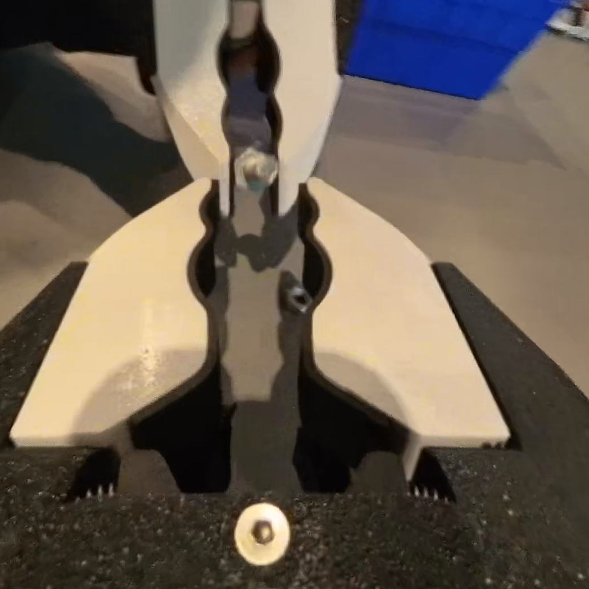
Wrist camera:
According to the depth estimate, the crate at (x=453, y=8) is 31 cm from the camera.
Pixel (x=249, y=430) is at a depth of 18 cm.
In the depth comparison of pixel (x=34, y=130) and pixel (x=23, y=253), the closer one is pixel (x=23, y=253).
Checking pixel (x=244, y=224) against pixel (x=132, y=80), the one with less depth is pixel (x=244, y=224).
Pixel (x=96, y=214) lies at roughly 21 cm from the camera.
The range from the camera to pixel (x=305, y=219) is 12 cm.
